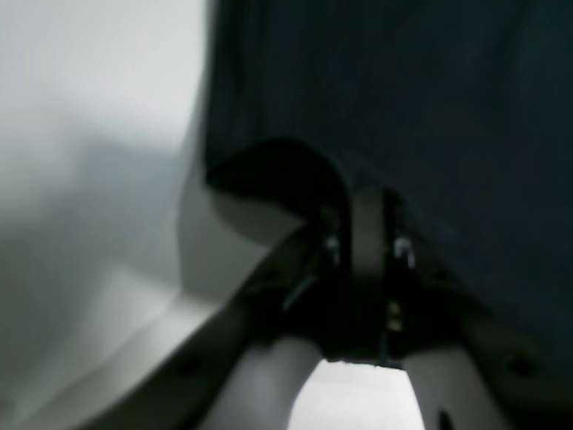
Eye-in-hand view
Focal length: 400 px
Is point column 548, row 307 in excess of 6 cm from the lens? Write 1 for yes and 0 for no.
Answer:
1
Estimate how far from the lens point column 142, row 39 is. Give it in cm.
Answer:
16 cm
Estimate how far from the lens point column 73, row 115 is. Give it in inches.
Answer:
6 in
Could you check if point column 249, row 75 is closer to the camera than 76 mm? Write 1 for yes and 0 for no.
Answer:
0
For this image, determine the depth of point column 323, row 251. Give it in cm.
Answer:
9 cm
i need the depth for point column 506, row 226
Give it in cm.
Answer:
16 cm
